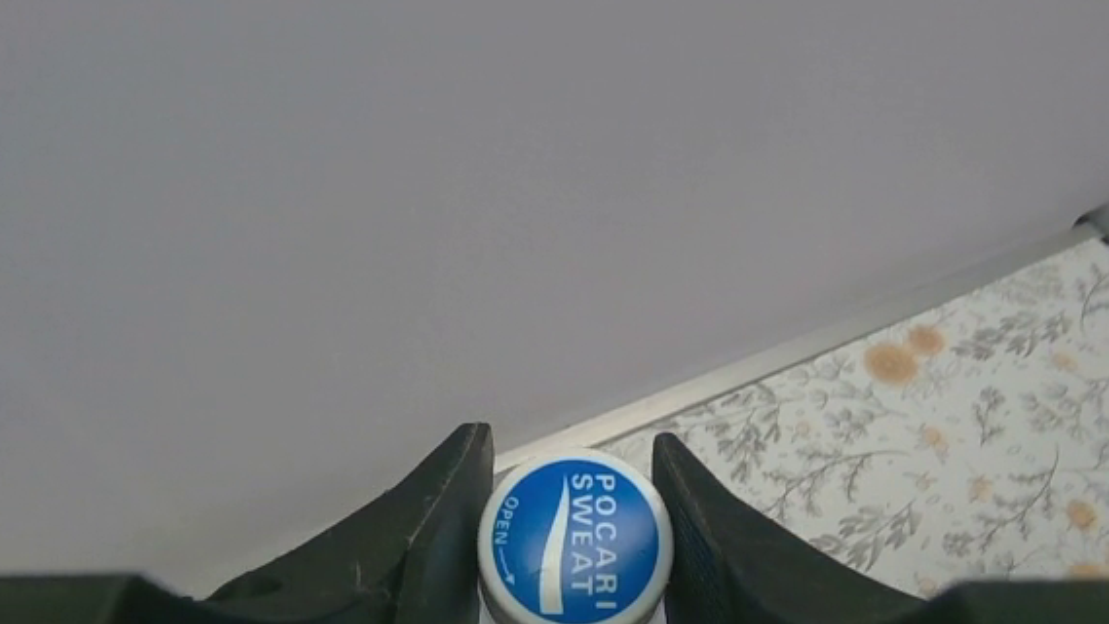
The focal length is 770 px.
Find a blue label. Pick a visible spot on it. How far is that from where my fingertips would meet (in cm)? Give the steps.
Where the fingertips would meet: pixel (568, 446), depth ≈ 14.9 cm
Blue label: pixel (575, 533), depth ≈ 11.8 cm
Forward = object depth − fingertip depth = 11.8 − 14.9 = -3.1 cm
Right of the fingertips ≈ 0.1 cm
Down from the fingertips ≈ 0.9 cm
Distance = √(forward² + right² + down²) = √((-3.1)² + 0.1² + 0.9²) = 3.2 cm
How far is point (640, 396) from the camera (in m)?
0.580
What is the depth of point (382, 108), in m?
0.320
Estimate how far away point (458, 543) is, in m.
0.110
